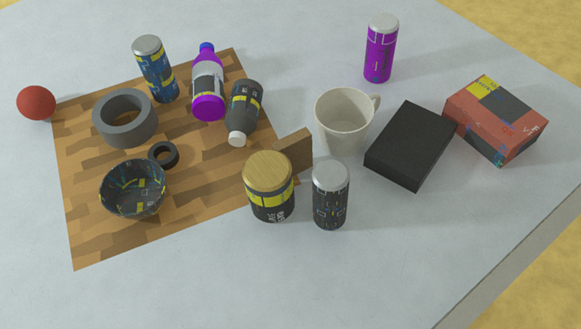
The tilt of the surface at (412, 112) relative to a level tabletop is 0 deg.
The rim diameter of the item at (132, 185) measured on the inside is 10.5 centimetres.
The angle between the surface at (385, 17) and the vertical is 90 deg.
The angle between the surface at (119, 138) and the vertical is 0 deg.
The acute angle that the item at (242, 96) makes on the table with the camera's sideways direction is 84 deg.
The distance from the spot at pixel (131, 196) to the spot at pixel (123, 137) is 10.9 centimetres.
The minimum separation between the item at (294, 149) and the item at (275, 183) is 0.6 centimetres.
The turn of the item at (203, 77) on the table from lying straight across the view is 83 deg.
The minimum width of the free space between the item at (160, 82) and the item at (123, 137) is 1.6 centimetres.
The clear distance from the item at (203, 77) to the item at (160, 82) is 3.1 centimetres.
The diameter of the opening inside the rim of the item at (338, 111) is 9.5 centimetres.
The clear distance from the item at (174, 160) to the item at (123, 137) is 3.1 centimetres.
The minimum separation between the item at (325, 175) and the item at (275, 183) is 3.3 centimetres.
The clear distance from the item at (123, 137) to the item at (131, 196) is 5.8 centimetres.
